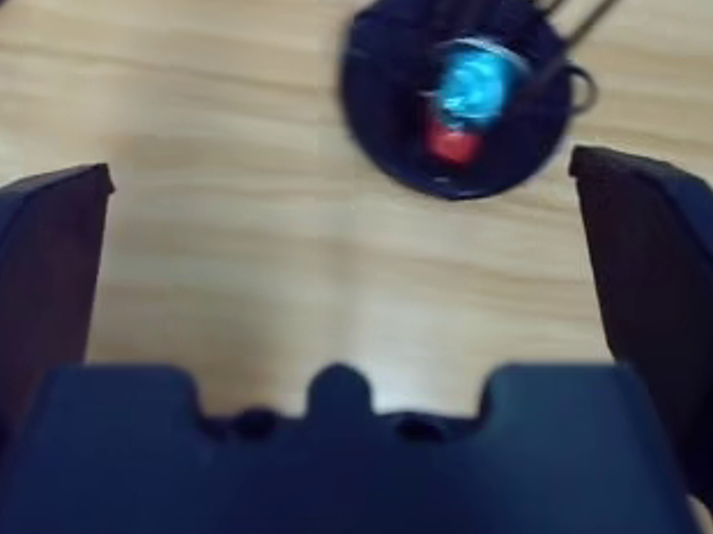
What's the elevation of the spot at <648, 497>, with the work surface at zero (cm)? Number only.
24.4
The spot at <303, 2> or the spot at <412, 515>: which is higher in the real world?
spot at <412, 515>
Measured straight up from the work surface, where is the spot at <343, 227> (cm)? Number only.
0.0
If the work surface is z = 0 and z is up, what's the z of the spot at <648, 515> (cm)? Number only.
24.5
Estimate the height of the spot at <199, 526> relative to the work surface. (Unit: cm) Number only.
24.2
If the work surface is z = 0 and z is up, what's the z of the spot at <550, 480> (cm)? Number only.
24.3
